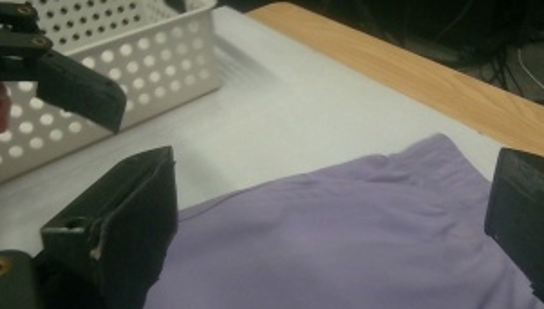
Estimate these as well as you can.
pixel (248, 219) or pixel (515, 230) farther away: pixel (248, 219)
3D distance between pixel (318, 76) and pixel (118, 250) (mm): 339
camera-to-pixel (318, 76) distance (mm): 388
